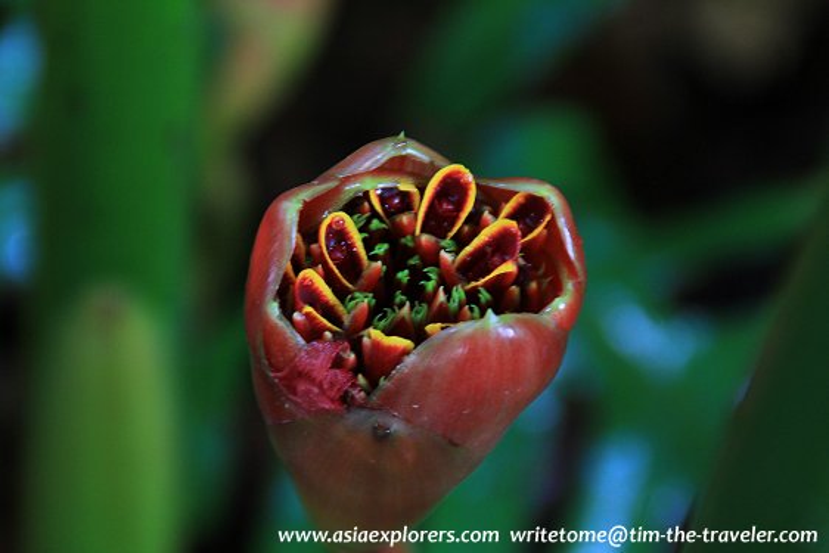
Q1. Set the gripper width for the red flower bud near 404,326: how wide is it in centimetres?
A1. 5.5

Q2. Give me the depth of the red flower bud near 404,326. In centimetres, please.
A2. 29.3

